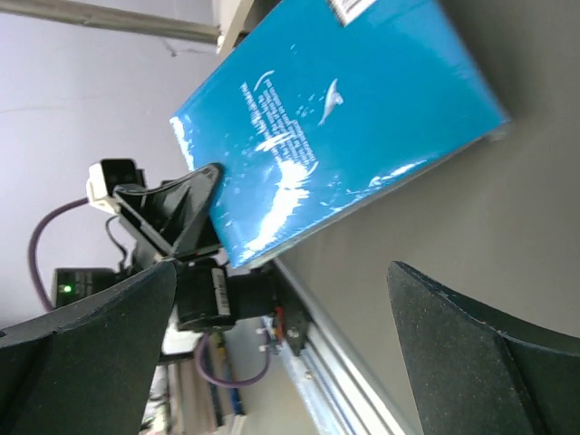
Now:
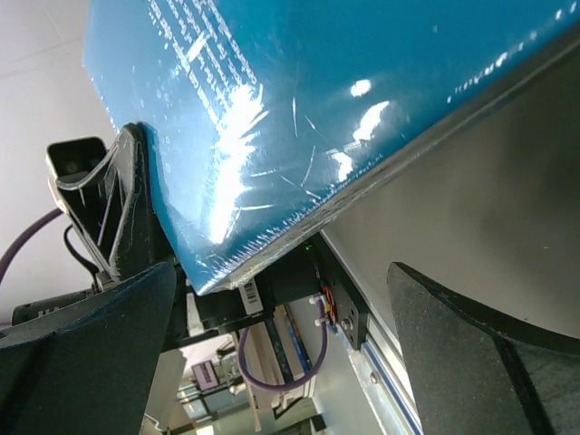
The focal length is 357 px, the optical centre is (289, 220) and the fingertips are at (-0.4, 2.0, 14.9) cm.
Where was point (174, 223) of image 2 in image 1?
[228, 222]
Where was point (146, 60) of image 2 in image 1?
[238, 133]
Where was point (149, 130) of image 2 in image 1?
[227, 169]
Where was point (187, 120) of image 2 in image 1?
[262, 169]
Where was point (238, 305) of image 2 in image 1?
[213, 307]
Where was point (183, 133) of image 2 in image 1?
[257, 174]
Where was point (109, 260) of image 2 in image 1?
[174, 242]
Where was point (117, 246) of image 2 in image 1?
[184, 233]
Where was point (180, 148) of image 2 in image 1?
[252, 181]
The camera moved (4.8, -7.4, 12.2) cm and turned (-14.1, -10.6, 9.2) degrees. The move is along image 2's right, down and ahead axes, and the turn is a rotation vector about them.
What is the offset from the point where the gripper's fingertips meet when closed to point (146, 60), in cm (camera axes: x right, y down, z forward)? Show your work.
Same point in image 1: (238, 133)
Lens distortion: small
With the camera's turn undone = (238, 133) rotated by (14.1, 10.6, -9.2) degrees = (281, 39)
Parallax in x = 281 - 146 = 135 px
Pixels from centre = 281 - 289 = -8 px
Depth = (focal length × move right - pixels from centre × move ahead) / parallax = (357 × 4.8 - (-8) × 12.2) / 135 = (1713.6 - (-97.6)) / 135 = 1811.2 / 135 = 13.4 cm
Right of the camera ≈ -5.5 cm
Down from the camera ≈ -6.1 cm
Offset = (right, down, depth) - fingertips = (-5.5, -6.1, 13.4) - (-0.4, 2.0, 14.9) = (-5.1, -8.1, -1.5) cm
Between the fingers? no
